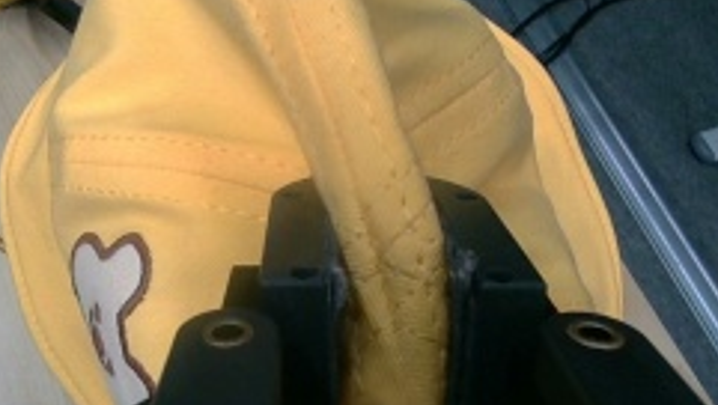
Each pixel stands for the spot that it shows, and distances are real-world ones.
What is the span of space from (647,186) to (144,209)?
1398 millimetres

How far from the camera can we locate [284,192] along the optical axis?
0.347 ft

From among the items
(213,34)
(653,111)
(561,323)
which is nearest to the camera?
(561,323)

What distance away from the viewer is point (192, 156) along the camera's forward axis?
0.12 metres

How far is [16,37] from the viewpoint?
48.0 centimetres

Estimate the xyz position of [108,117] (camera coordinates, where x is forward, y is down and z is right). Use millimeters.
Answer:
(121, -16, -48)

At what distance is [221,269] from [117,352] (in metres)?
0.03

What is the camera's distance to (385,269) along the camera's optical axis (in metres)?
0.09

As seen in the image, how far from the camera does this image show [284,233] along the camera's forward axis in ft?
0.29

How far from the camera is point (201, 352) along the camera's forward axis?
67mm

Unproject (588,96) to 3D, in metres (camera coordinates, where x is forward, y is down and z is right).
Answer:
(1.430, -0.227, 0.488)

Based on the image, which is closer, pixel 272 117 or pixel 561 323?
pixel 561 323

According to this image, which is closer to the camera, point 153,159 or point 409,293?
point 409,293

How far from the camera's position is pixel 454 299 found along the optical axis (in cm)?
8.4

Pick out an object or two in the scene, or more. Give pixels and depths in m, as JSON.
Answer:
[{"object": "yellow cap", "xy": [379, 218], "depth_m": 0.089}]

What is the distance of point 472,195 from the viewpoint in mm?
108

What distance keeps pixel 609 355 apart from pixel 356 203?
1.43 inches

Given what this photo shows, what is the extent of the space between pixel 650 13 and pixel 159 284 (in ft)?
5.62
